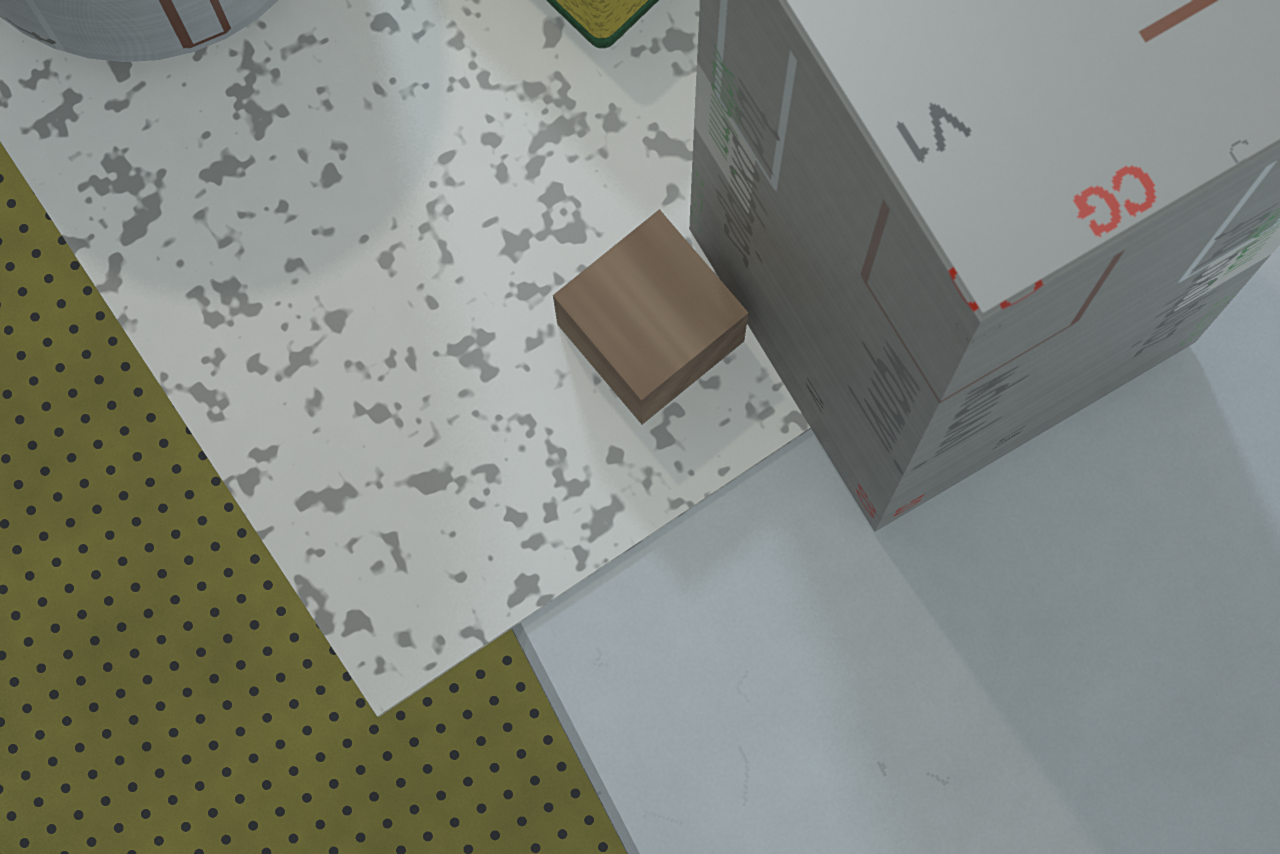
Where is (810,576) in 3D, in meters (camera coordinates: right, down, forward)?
(0.034, 0.030, 0.594)

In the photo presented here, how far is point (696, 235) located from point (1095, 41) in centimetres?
20.0

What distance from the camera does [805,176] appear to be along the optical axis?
458mm

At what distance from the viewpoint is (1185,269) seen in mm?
474

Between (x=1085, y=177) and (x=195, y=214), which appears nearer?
(x=1085, y=177)

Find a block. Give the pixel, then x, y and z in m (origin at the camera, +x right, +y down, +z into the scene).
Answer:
[650, 316], at (0.002, -0.021, 0.574)

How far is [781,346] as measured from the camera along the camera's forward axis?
574mm

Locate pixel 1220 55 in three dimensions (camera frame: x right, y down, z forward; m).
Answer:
(0.078, -0.050, 0.405)

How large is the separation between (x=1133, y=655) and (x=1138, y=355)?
66 mm

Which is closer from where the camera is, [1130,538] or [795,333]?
[795,333]

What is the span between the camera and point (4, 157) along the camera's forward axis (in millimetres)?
1455

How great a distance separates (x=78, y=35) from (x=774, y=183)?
0.563 ft

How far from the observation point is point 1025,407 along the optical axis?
0.533 metres

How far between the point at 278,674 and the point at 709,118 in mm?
933

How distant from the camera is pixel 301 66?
0.611 m

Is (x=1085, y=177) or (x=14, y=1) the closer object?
(x=1085, y=177)

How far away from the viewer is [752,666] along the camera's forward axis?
591 mm

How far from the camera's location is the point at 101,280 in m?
0.603
